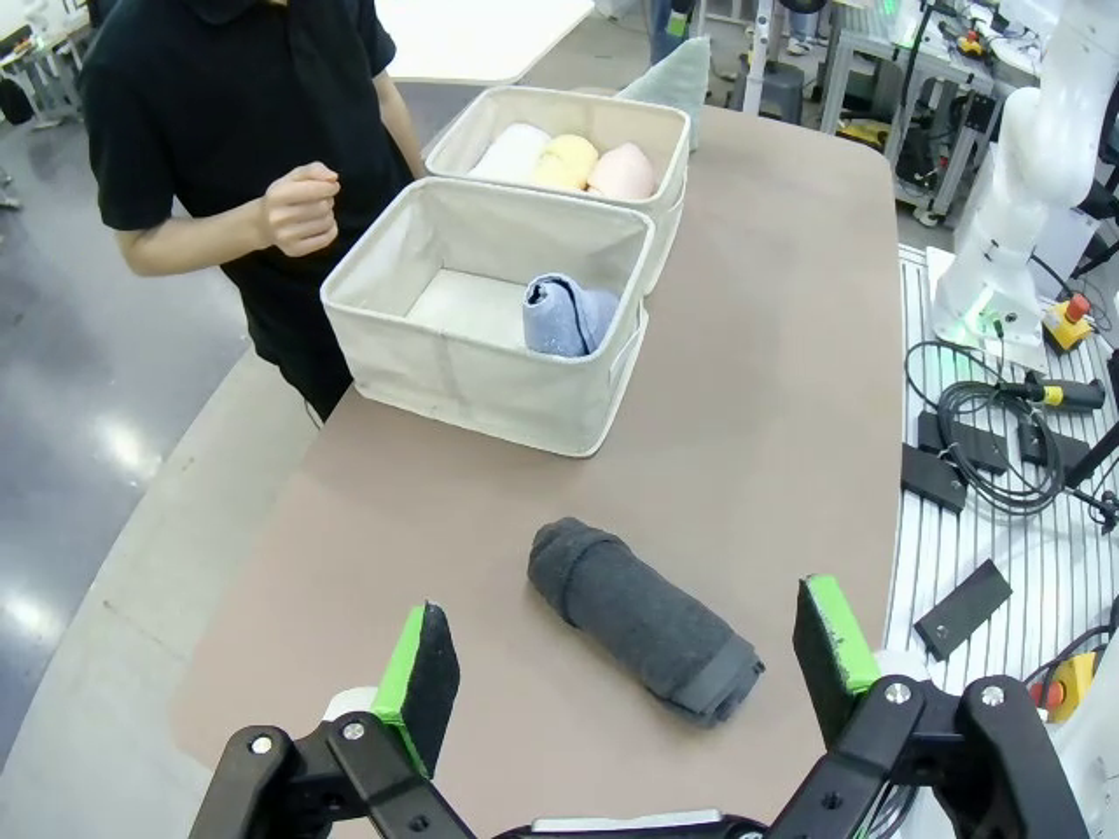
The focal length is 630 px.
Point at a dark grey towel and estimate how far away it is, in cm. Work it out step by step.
Position in the image: (658, 630)
Endpoints: (611, 653), (667, 582)
Apparent size = √((667 − 611)² + (653 − 582)²) = 90 px
Actual size ≈ 7.0 cm
Distance from the camera = focal length × actual size ÷ apparent size = 630 × 7.0 ÷ 90 = 49.0 cm
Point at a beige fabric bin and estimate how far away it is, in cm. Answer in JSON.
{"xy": [425, 296], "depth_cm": 74.2}
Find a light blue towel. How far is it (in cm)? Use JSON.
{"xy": [569, 318], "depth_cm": 56.6}
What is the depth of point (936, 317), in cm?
91.9
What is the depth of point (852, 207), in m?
0.847
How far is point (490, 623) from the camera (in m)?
0.527
